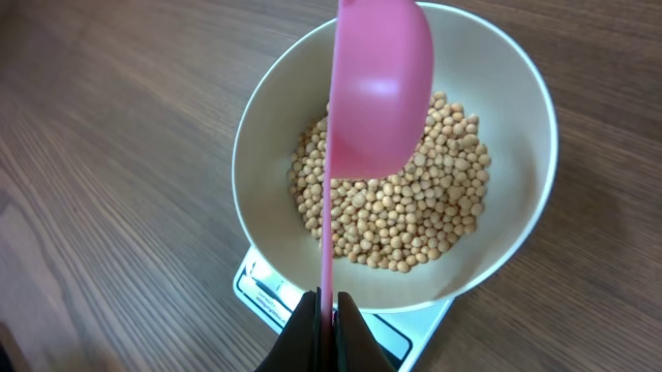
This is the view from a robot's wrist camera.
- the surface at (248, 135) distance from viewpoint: 0.209 meters
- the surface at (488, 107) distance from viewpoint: 0.196 meters
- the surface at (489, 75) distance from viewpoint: 0.177 meters
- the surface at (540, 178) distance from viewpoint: 0.146 meters
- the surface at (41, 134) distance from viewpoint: 0.472 meters
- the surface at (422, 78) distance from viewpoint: 0.093 meters
